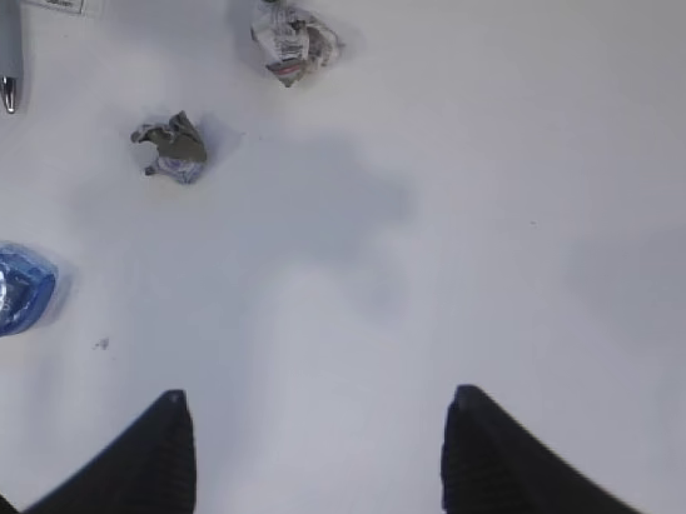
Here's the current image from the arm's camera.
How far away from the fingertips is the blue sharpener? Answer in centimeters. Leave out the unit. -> 22.3
